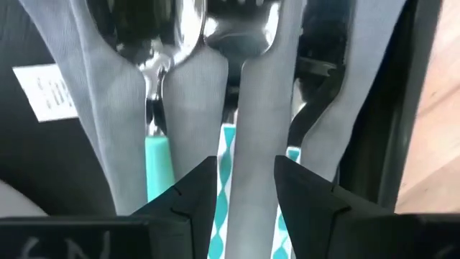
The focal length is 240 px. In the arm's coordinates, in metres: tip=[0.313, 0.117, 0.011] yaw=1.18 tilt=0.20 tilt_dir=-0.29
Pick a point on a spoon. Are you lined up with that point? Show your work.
Spoon: pixel (154, 43)
Where the gripper would land: (249, 155)
Gap right in the picture: about -0.039 m
Gap up in the picture: about 0.053 m
Picture right, in the arm's axes = (cos(yaw), sin(yaw)) = (cos(1.18), sin(1.18)) = (0.381, 0.925)
Picture up, in the arm's axes = (-sin(yaw), cos(yaw)) = (-0.925, 0.381)
Move = gap right * picture right + gap up * picture up = -0.039 * (0.381, 0.925) + 0.053 * (-0.925, 0.381) = (-0.064, -0.016) m
Target = tip + move = (0.313, 0.117) + (-0.064, -0.016) = (0.249, 0.101) m
Length of the move = sqrt((-0.064)^2 + (-0.016)^2) = 0.066 m
Lined up (within 0.02 m)? 0.066 >= 0.02, so no
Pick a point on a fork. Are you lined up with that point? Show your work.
Fork: pixel (233, 75)
Where the gripper would land: (249, 155)
Gap right in the picture: about -0.008 m
Gap up in the picture: about 0.040 m
Picture right, in the arm's axes = (cos(yaw), sin(yaw)) = (cos(1.18), sin(1.18)) = (0.381, 0.925)
Picture up, in the arm's axes = (-sin(yaw), cos(yaw)) = (-0.925, 0.381)
Move = gap right * picture right + gap up * picture up = -0.008 * (0.381, 0.925) + 0.040 * (-0.925, 0.381) = (-0.040, 0.008) m
Target = tip + move = (0.313, 0.117) + (-0.040, 0.008) = (0.273, 0.125) m
Length of the move = sqrt((-0.040)^2 + 0.008^2) = 0.041 m
Lined up (within 0.02 m)? 0.041 >= 0.02, so no
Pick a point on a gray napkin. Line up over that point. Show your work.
Gray napkin: pixel (94, 116)
Where the gripper would land: (249, 155)
Gap right in the picture: about -0.071 m
Gap up in the picture: about 0.022 m
Picture right, in the arm's axes = (cos(yaw), sin(yaw)) = (cos(1.18), sin(1.18)) = (0.381, 0.925)
Picture up, in the arm's axes = (-sin(yaw), cos(yaw)) = (-0.925, 0.381)
Move = gap right * picture right + gap up * picture up = -0.071 * (0.381, 0.925) + 0.022 * (-0.925, 0.381) = (-0.047, -0.057) m
Target = tip + move = (0.313, 0.117) + (-0.047, -0.057) = (0.266, 0.060) m
Length of the move = sqrt((-0.047)^2 + (-0.057)^2) = 0.074 m
Lined up before moving (within 0.02 m)? 0.074 >= 0.02, so no
